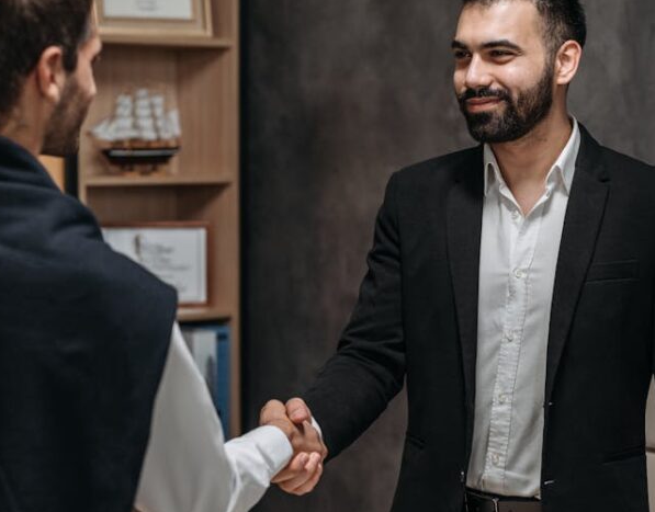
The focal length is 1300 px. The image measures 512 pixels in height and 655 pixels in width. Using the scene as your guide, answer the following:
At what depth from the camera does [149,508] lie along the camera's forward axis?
1.46m

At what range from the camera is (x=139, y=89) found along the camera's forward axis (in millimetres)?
4053

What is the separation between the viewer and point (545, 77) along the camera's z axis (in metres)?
2.31

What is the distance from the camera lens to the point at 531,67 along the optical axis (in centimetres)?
231

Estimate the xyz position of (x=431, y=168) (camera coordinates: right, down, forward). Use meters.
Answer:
(0.19, -0.16, 2.42)

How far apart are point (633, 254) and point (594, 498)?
414 mm

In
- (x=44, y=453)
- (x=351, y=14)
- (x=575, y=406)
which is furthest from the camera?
(x=351, y=14)

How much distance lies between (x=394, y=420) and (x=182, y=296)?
0.81 meters

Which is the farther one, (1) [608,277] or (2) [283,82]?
(2) [283,82]

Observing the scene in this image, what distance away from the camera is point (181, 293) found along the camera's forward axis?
407 centimetres

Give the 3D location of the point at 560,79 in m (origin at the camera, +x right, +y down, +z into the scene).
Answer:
(0.42, -0.32, 2.35)

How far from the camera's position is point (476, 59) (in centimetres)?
233

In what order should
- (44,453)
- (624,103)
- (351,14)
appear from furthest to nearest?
(351,14) > (624,103) > (44,453)

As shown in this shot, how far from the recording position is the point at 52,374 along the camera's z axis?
4.16 feet

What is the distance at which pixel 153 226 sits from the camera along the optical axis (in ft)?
13.1

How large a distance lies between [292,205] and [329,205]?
19 centimetres

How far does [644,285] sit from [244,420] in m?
2.25

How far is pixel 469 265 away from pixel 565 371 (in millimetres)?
253

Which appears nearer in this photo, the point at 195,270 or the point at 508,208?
the point at 508,208

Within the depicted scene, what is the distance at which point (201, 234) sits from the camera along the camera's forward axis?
13.4ft

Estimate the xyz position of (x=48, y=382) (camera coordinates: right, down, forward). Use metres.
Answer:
(-0.27, 0.12, 1.27)

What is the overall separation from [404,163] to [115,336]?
2472 millimetres

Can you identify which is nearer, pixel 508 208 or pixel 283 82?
pixel 508 208
